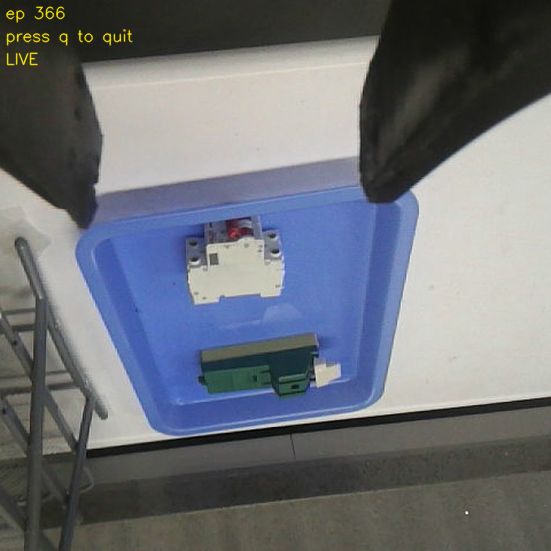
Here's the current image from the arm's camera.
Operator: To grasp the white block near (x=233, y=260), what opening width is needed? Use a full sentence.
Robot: The real-world width of the white block near (x=233, y=260) is close to 0.073 m.
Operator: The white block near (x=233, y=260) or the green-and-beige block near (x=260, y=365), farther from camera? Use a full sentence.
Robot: Between the white block near (x=233, y=260) and the green-and-beige block near (x=260, y=365), the object deeper in the scene is the green-and-beige block.
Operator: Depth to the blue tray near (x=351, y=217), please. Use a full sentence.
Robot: From the look of it, the blue tray near (x=351, y=217) is 0.453 m from the camera.
